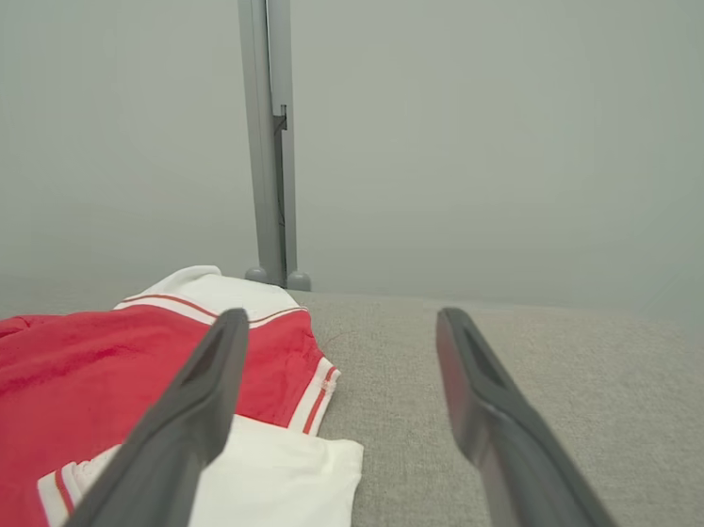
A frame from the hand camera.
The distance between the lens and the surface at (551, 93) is 0.621 m.
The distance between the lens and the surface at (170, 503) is 0.064 m.
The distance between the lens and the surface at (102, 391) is 0.261 m.
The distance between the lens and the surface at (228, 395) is 0.085 m.
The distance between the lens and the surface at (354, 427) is 0.266 m.
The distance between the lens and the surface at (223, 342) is 0.092 m.
